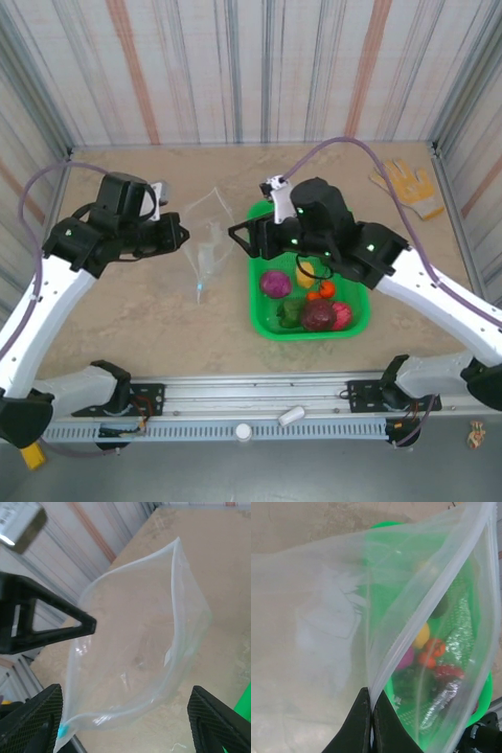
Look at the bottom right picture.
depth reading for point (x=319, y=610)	347 mm
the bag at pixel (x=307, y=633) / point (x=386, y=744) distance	303 mm
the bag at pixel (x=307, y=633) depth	334 mm
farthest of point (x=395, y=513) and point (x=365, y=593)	point (x=395, y=513)
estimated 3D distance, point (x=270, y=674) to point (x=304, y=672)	52 mm
